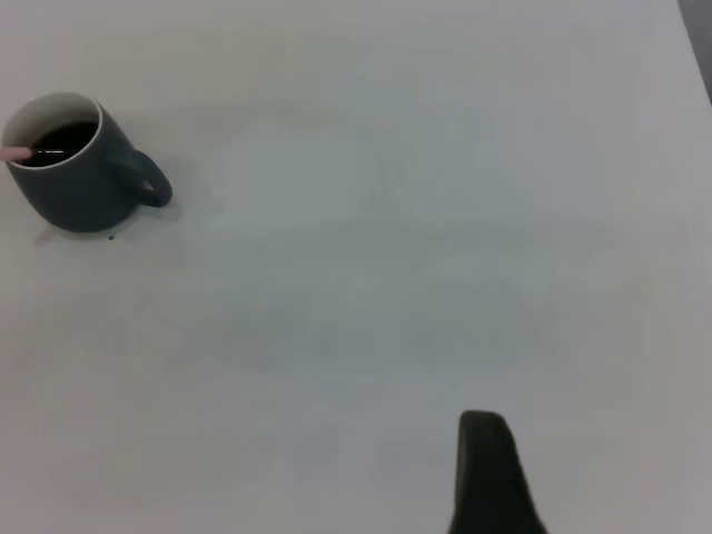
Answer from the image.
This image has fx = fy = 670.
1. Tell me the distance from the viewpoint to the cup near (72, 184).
about 501 mm
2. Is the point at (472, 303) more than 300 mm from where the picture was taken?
yes
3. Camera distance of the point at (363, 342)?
about 505 mm
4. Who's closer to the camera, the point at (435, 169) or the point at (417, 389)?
the point at (417, 389)
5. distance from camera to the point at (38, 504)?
about 457 mm
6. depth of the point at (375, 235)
about 549 mm
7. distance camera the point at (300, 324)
about 514 mm
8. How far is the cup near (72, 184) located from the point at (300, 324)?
about 197 mm
